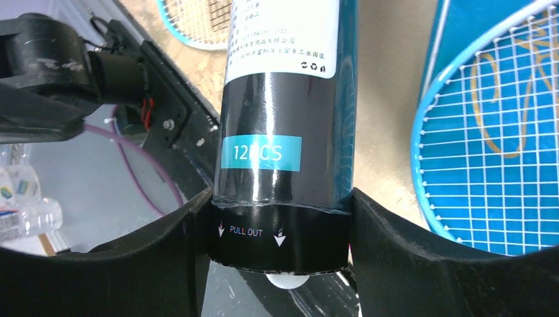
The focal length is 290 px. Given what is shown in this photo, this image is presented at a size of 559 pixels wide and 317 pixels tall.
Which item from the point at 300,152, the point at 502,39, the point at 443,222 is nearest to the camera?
the point at 300,152

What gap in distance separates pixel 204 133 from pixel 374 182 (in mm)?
207

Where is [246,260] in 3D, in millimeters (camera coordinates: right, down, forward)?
(-15, 37, 107)

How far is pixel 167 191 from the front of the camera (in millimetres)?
397

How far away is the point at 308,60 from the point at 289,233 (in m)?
0.068

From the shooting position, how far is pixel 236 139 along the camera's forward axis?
119mm

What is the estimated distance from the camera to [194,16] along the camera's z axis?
1.078 feet

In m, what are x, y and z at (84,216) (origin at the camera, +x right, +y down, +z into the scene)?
(-0.393, 0.105, 0.555)

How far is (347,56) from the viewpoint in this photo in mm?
125

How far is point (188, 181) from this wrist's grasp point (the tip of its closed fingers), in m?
0.253

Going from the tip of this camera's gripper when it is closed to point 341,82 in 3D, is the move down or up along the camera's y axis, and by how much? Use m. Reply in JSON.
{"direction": "up", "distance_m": 0.049}

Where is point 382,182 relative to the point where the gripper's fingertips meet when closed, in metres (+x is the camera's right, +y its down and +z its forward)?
(0.084, 0.001, 0.095)

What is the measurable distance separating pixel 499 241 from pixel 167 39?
1.305ft

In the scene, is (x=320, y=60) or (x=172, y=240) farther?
(x=320, y=60)

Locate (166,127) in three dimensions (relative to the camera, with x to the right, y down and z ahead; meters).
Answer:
(-0.152, -0.046, 0.367)

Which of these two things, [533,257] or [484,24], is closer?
[533,257]

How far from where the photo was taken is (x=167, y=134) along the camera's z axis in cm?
37.4

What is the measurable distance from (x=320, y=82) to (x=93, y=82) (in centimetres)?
29.4

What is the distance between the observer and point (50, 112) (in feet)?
0.378

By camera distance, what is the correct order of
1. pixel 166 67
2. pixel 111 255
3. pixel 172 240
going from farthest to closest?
pixel 166 67 > pixel 172 240 > pixel 111 255

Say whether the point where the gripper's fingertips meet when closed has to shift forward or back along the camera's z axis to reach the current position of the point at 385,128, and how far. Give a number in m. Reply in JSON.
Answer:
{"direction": "forward", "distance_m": 0.086}

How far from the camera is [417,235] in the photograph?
0.084 m

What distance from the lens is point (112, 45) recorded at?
15.63 inches

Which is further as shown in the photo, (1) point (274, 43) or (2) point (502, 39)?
(2) point (502, 39)

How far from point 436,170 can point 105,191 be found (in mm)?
512

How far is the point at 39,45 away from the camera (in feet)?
0.872

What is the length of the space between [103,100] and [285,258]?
1.083 feet
